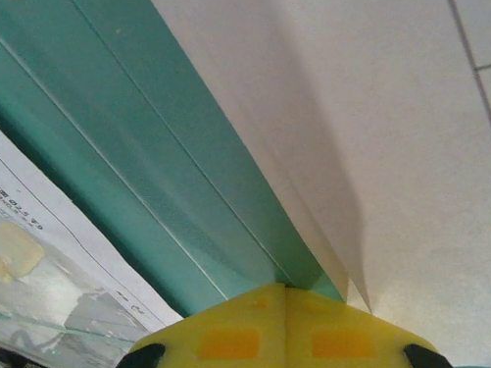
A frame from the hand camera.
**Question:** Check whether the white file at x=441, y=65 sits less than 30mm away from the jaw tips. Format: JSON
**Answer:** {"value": false}

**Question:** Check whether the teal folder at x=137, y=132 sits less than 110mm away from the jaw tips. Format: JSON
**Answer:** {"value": true}

